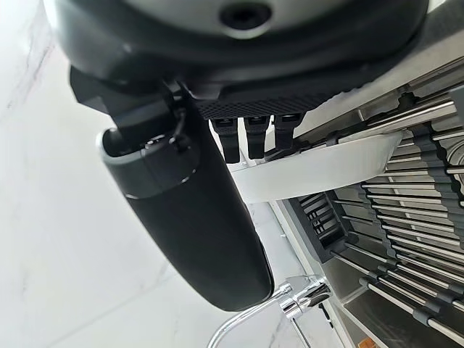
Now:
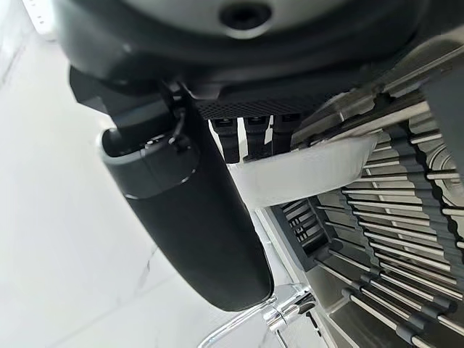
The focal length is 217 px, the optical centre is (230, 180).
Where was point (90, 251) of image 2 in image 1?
[115, 241]
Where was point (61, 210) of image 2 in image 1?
[89, 202]
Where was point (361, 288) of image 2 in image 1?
[378, 277]
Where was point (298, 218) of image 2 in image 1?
[315, 212]
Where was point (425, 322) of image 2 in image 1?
[440, 306]
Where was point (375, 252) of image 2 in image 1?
[392, 244]
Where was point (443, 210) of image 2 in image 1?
[461, 202]
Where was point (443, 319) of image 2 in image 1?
[457, 304]
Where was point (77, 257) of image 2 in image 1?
[103, 246]
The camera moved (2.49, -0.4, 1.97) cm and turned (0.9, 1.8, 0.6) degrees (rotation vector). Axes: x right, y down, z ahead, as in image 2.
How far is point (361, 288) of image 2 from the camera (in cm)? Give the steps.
Same point in image 1: (378, 277)
Lens distortion: small
Corrected for the turn = (378, 277) rotated by (-0.9, -1.8, -0.6) degrees = (370, 278)
Parallax in y = 278 - 288 = -10 px
Pixels from centre = 278 - 180 = 98 px
Depth = (focal length * move down - pixels from centre * move ahead) / parallax = (217 * (-0.4) - 98 * 1.97) / (-10) = (-86.8 - 193.06) / (-10) = -279.86 / (-10) = 28.0 cm
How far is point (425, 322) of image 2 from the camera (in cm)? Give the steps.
Same point in image 1: (440, 306)
Lens distortion: too large to triangulate
Depth by eye ≈ 19.8 cm
